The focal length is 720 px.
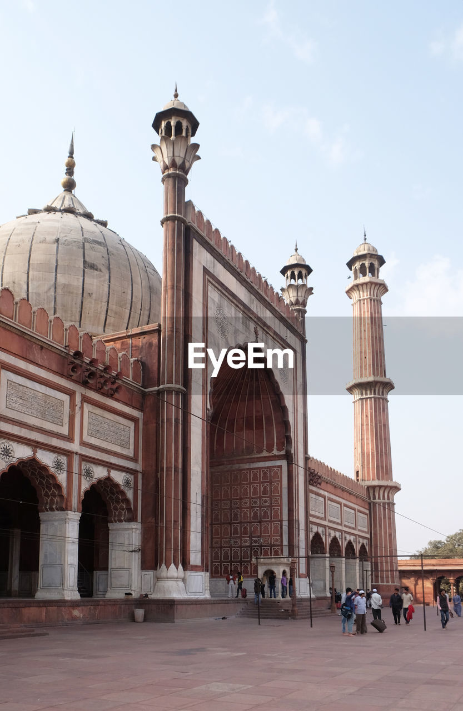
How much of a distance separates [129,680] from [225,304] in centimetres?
1526

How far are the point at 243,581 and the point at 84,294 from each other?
11.2m

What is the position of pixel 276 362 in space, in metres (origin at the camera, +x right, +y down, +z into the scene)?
(1.60, 0.25, 25.56)

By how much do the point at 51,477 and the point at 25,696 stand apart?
899 centimetres

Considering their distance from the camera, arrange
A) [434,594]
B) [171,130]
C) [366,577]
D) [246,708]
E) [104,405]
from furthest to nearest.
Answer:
[434,594] > [366,577] > [171,130] > [104,405] > [246,708]

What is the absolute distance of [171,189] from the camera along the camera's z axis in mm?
19375

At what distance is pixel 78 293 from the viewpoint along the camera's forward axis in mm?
21922

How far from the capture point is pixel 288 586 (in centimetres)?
2248

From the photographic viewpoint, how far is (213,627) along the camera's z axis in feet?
51.0

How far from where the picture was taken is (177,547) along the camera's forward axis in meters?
17.1

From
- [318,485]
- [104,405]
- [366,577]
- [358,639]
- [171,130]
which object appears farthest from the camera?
[366,577]

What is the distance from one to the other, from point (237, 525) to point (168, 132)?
13.6 m

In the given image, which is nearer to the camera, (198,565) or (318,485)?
(198,565)

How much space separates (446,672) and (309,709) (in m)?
2.98

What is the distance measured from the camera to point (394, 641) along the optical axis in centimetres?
1245

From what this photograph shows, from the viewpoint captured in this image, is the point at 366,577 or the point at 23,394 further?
the point at 366,577

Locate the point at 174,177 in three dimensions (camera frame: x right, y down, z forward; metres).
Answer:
(-1.55, -4.84, 19.47)

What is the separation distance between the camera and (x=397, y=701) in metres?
6.05

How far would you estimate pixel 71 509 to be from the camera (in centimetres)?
1519

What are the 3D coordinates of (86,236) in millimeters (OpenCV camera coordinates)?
(-4743, -3898, 23453)

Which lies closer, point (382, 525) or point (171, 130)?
point (171, 130)

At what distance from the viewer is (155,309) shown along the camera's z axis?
24078 mm

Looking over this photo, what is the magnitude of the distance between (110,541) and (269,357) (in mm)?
9708
